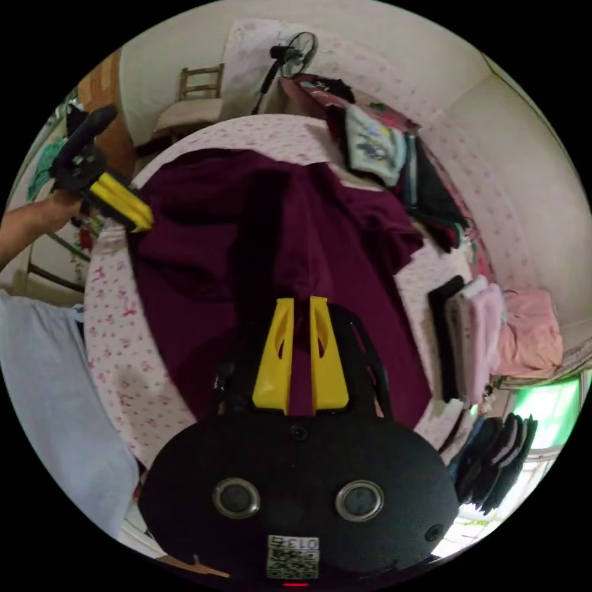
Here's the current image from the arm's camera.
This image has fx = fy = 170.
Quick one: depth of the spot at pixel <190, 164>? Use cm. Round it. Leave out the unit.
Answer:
25
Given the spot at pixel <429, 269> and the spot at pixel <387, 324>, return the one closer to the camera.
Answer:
spot at pixel <387, 324>
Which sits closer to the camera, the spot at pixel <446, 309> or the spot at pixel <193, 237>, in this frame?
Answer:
spot at pixel <193, 237>
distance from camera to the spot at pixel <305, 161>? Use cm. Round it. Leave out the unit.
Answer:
37
